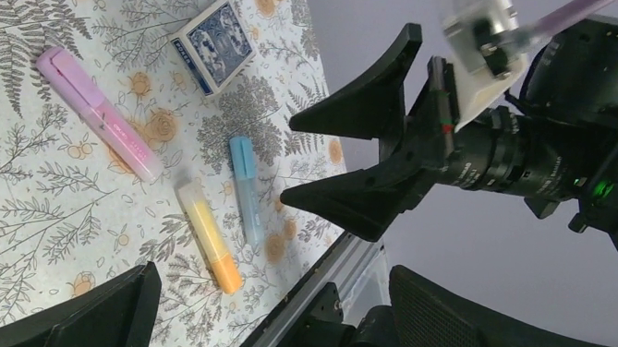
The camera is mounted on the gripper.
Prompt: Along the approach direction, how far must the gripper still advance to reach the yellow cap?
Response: 13.3 cm

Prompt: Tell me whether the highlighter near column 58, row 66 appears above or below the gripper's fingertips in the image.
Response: above

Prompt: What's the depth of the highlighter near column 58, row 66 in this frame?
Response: 26.6 cm

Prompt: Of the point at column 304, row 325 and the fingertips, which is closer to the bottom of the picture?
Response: the point at column 304, row 325

